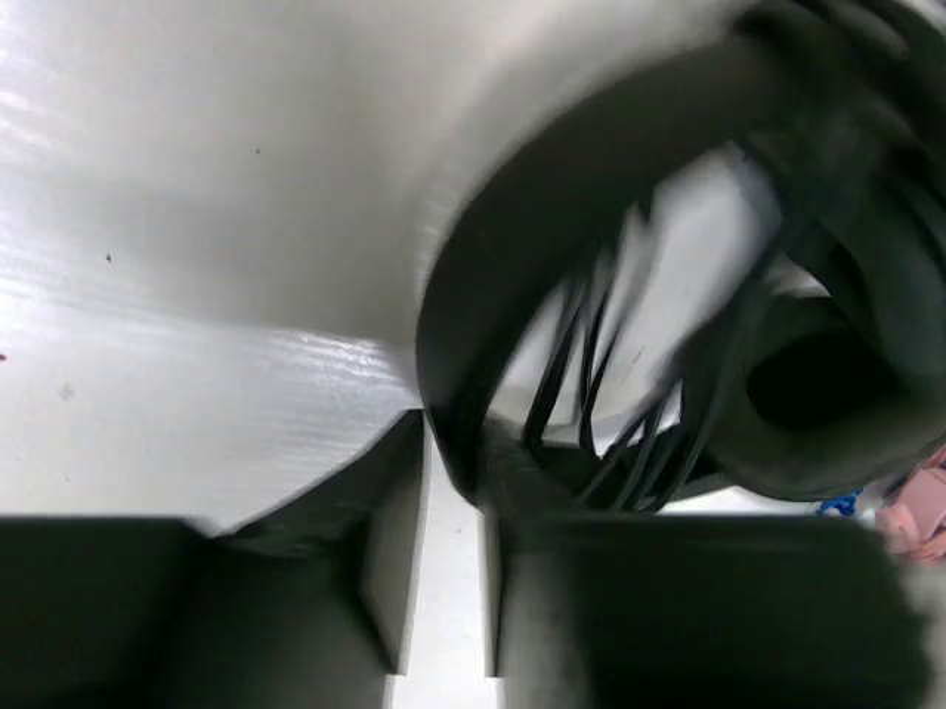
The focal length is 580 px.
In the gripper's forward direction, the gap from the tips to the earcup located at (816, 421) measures 2.2 cm.
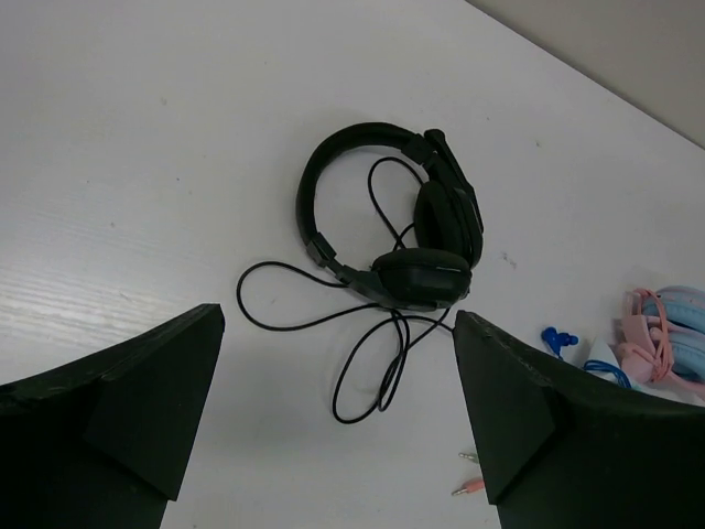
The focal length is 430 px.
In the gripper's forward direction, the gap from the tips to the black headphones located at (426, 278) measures 14.2 cm.
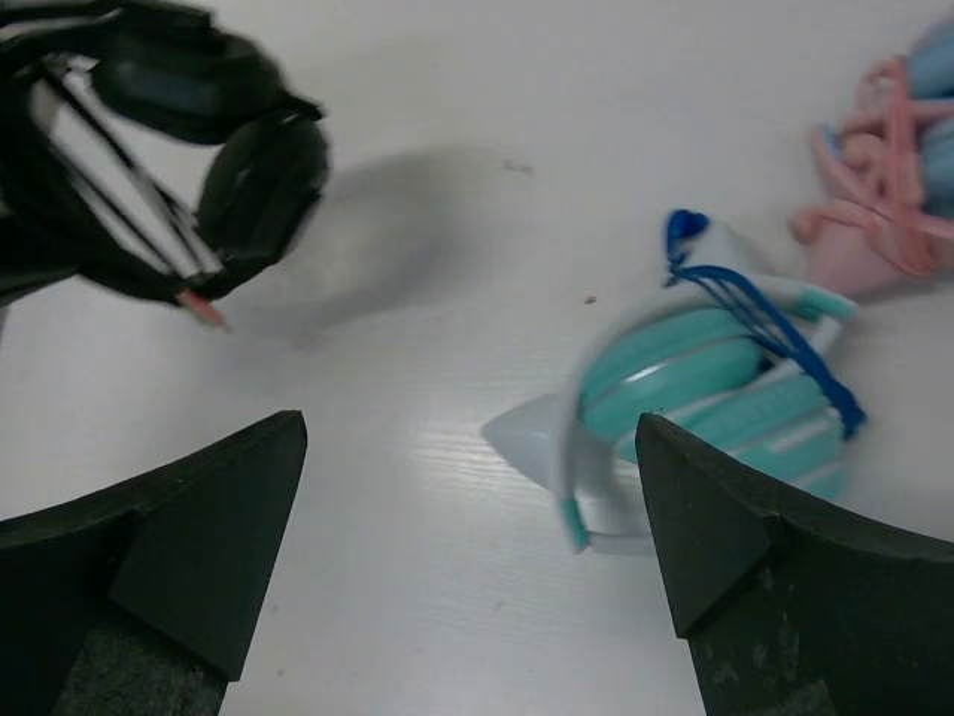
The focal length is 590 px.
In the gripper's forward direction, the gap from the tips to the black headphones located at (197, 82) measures 18.9 cm.
